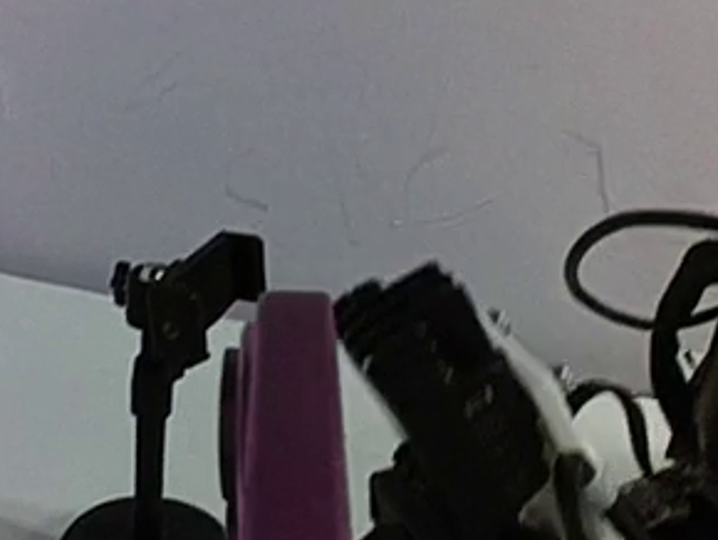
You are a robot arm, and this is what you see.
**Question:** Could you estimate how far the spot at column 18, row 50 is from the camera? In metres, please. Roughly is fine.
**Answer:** around 0.76 m

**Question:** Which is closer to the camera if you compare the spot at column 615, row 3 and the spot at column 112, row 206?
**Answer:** the spot at column 615, row 3

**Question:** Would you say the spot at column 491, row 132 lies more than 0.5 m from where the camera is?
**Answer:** yes

